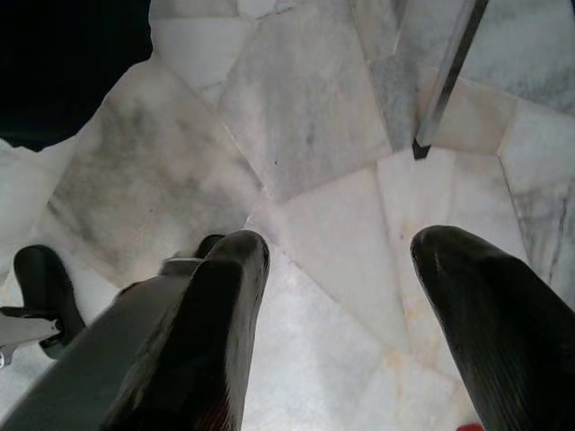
<question>Looking at this photo, what's the depth of the spot at 225,76?
Options: 30.2 centimeters | 129.3 centimeters | 62.5 centimeters | 267.7 centimeters</question>
<answer>62.5 centimeters</answer>
<question>What is the distance between the camera and the spot at 211,94?
Options: 62.3 centimeters | 29.1 centimeters</question>
<answer>62.3 centimeters</answer>
<question>the depth at the spot at 455,198?
Options: 65.2 centimeters | 130.8 centimeters</question>
<answer>65.2 centimeters</answer>
<question>The spot at 281,90 from the spot at 67,239, distance?
Options: 43.7 centimeters | 23.0 centimeters | 12.0 centimeters | 6.3 centimeters</question>
<answer>43.7 centimeters</answer>
